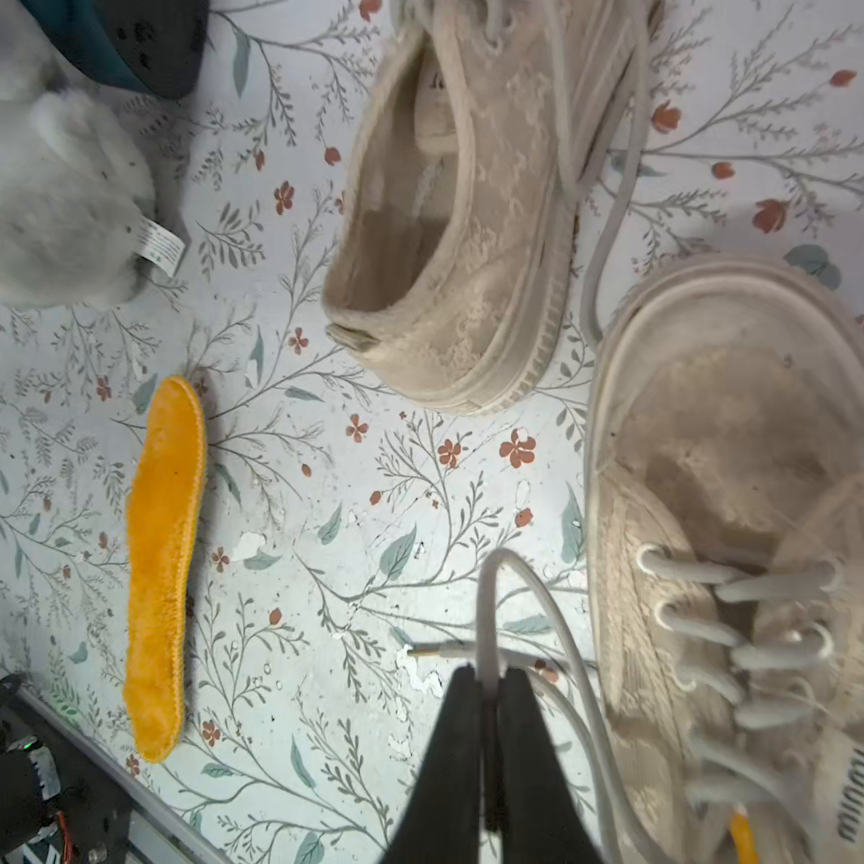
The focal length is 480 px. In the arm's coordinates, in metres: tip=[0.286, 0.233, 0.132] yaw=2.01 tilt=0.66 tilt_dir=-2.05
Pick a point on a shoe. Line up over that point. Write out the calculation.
Shoe: pixel (498, 91)
Going straight down, the gripper lands at: (588, 595)
Error right in the picture ≈ -0.018 m
Error up in the picture ≈ 0.145 m
Picture right, in the arm's axes = (cos(yaw), sin(yaw)) = (cos(2.01), sin(2.01)) = (-0.425, 0.905)
Picture up, in the arm's axes = (-sin(yaw), cos(yaw)) = (-0.905, -0.425)
Move = error right × picture right + error up × picture up = -0.018 × (-0.425, 0.905) + 0.145 × (-0.905, -0.425) = (-0.124, -0.078) m
Target = tip + move = (0.286, 0.233) + (-0.124, -0.078) = (0.162, 0.155) m
Distance to move = √((-0.124)² + (-0.078)²) = 0.146 m
Already lined up (within 0.02 m)? 0.146 ≥ 0.02, so no
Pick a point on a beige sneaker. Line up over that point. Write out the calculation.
Beige sneaker: pixel (748, 457)
Going straight down, the gripper lands at: (588, 595)
Error right in the picture ≈ 0.048 m
Error up in the picture ≈ 0.044 m
Picture right, in the arm's axes = (cos(yaw), sin(yaw)) = (cos(2.01), sin(2.01)) = (-0.425, 0.905)
Picture up, in the arm's axes = (-sin(yaw), cos(yaw)) = (-0.905, -0.425)
Move = error right × picture right + error up × picture up = 0.048 × (-0.425, 0.905) + 0.044 × (-0.905, -0.425) = (-0.060, 0.025) m
Target = tip + move = (0.286, 0.233) + (-0.060, 0.025) = (0.226, 0.258) m
Distance to move = √((-0.060)² + 0.025²) = 0.065 m
Already lined up (within 0.02 m)? 0.065 ≥ 0.02, so no
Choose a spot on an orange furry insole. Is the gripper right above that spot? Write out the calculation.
Orange furry insole: pixel (167, 487)
Going straight down, the gripper lands at: (588, 595)
Error right in the picture ≈ -0.276 m
Error up in the picture ≈ 0.020 m
Picture right, in the arm's axes = (cos(yaw), sin(yaw)) = (cos(2.01), sin(2.01)) = (-0.425, 0.905)
Picture up, in the arm's axes = (-sin(yaw), cos(yaw)) = (-0.905, -0.425)
Move = error right × picture right + error up × picture up = -0.276 × (-0.425, 0.905) + 0.020 × (-0.905, -0.425) = (0.099, -0.258) m
Target = tip + move = (0.286, 0.233) + (0.099, -0.258) = (0.385, -0.025) m
Distance to move = √(0.099² + (-0.258)²) = 0.276 m
Lined up (within 0.02 m)? 0.276 ≥ 0.02, so no
